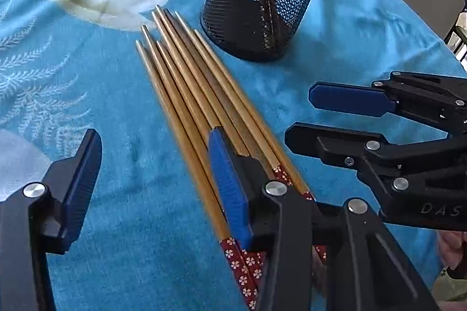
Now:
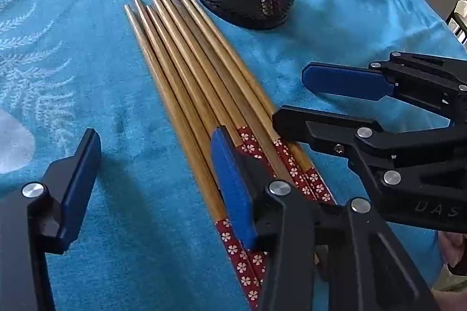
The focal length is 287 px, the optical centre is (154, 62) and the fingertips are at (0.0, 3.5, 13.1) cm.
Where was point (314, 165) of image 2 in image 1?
[309, 187]
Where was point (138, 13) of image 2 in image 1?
[148, 48]
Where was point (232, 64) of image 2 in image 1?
[235, 97]
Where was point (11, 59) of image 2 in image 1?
[30, 91]
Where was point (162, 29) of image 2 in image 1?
[171, 63]
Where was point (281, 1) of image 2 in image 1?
[283, 33]
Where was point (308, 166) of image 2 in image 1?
[303, 191]
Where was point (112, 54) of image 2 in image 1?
[126, 89]
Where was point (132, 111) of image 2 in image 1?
[146, 142]
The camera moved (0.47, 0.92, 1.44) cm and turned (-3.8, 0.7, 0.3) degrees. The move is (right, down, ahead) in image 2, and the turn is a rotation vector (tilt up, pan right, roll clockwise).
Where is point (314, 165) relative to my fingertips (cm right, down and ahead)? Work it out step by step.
Same point in image 1: (309, 187)
Lens distortion: too large to triangulate
Depth by eye ≈ 13.1 cm
Right of the camera ≈ 8.7 cm
Down from the camera ≈ 5.6 cm
From the fingertips = (right, down, depth) - fingertips = (8.7, 5.6, 13.1) - (0.0, 3.5, 13.1) = (8.7, 2.1, 0.0) cm
Between the fingers? no
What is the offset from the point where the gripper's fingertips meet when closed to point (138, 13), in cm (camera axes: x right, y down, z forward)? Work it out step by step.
Same point in image 1: (148, 48)
Lens distortion: small
With the camera's turn undone = (148, 48) rotated by (3.8, -0.7, -0.3) degrees = (144, 29)
Disparity in y = 29 - 13 = 16 px
Pixels from centre = 29 - 62 = -33 px
Depth = (focal length × move down - pixels from centre × move ahead) / disparity = (287 × 0.92 - (-33) × 1.44) / 16 = (264.04 - (-47.52)) / 16 = 311.56 / 16 = 19.5 cm
Right of the camera = (x - centre x) × depth / focal length = (138 - 154) × 19.5 / 287 = -1.1 cm
Down from the camera = (y - centre y) × depth / focal length = (13 - 62) × 19.5 / 287 = -3.3 cm
From the fingertips = (right, down, depth) - fingertips = (-1.1, -3.3, 19.5) - (0.0, 3.5, 13.1) = (-1.1, -6.8, 6.4) cm
Between the fingers? no
